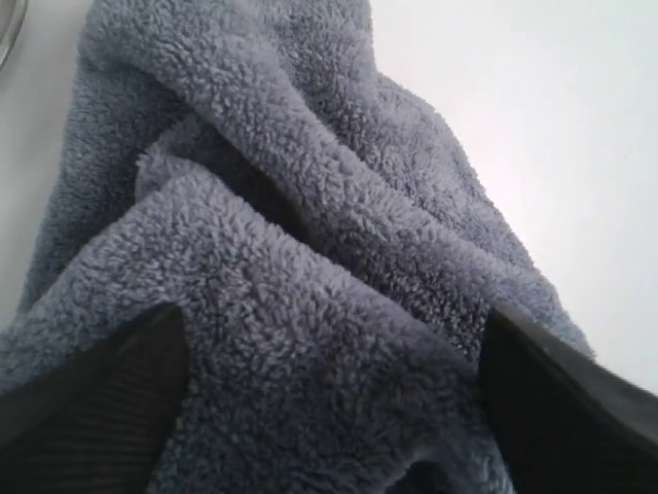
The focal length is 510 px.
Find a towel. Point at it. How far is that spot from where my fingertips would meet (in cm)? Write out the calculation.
Where the fingertips would meet: at (334, 368), depth ≈ 12.0 cm
Towel: at (252, 180), depth ≈ 15.0 cm
Ahead = object depth − fingertip depth = 15.0 − 12.0 = 3.0 cm
Right of the fingertips ≈ -2.4 cm
Down from the fingertips ≈ -4.7 cm
Distance = √(ahead² + right² + down²) = √(3.0² + (-2.4)² + (-4.7)²) = 6.1 cm
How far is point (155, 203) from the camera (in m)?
0.131
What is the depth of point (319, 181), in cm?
13.6
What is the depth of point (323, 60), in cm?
16.0
